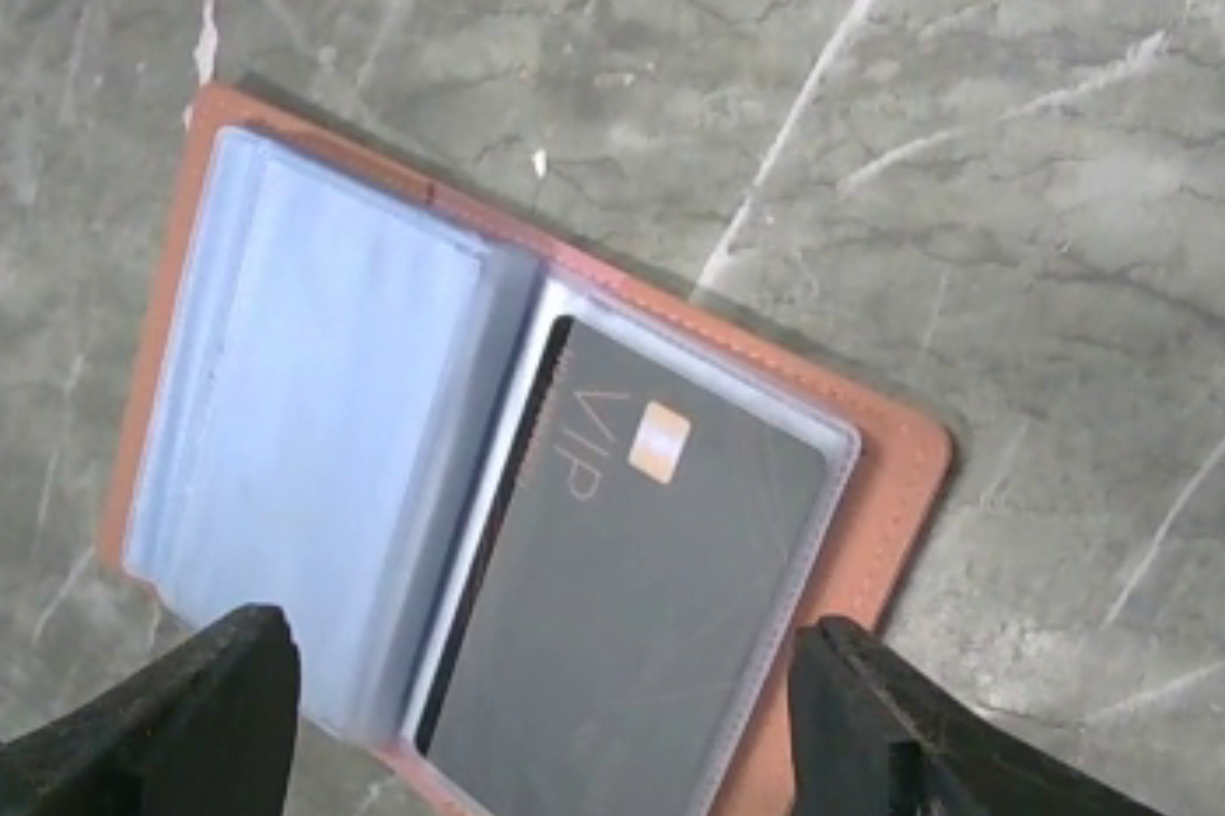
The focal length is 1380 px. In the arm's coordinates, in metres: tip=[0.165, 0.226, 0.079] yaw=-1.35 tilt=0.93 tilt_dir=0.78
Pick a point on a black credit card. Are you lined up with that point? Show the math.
Black credit card: pixel (642, 569)
Where the gripper would land if lowered vertically: (820, 544)
Offset right in the picture ~ -0.029 m
Offset up in the picture ~ -0.007 m
Picture right, in the arm's axes = (cos(yaw), sin(yaw)) = (cos(-1.35), sin(-1.35)) = (0.219, -0.976)
Picture up, in the arm's axes = (-sin(yaw), cos(yaw)) = (0.976, 0.219)
Move = offset right * picture right + offset up * picture up = -0.029 * (0.219, -0.976) + (-0.007) * (0.976, 0.219) = (-0.013, 0.027) m
New position = tip + move = (0.165, 0.226) + (-0.013, 0.027) = (0.152, 0.253) m
Distance to move = sqrt((-0.013)**2 + 0.027**2) = 0.030 m
Lined up (within 0.02 m)? 0.030 >= 0.02, so no
